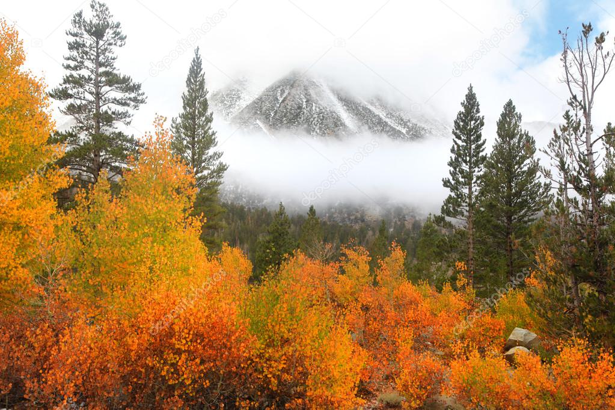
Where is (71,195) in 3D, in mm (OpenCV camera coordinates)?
(-17173, -723, 25594)

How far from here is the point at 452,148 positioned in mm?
37062

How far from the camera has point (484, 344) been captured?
68.2ft

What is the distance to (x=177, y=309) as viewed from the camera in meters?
9.97

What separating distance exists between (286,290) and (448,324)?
15889mm

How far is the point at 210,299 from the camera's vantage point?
11.8 m

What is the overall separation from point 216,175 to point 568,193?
103 feet

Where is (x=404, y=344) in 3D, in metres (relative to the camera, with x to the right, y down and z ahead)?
(4.90, 7.03, 17.67)

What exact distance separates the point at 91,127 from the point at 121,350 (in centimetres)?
2124

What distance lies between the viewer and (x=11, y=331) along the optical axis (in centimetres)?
995

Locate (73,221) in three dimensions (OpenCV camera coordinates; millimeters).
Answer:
(-11098, 783, 16625)

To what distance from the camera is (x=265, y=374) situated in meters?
11.7

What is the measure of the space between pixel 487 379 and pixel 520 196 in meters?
23.2

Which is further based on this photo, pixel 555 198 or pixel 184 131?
pixel 184 131

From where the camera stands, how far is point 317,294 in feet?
51.2

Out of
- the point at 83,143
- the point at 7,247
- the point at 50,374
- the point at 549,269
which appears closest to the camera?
the point at 50,374

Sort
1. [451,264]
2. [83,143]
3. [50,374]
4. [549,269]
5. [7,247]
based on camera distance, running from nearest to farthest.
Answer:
[50,374] → [7,247] → [549,269] → [83,143] → [451,264]

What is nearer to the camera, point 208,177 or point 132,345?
point 132,345

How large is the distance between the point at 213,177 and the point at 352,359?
28.6m

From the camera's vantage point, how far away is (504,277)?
2900cm

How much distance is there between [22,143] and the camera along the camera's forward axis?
13.0 m

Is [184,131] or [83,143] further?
[184,131]

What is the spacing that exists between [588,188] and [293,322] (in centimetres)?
1226
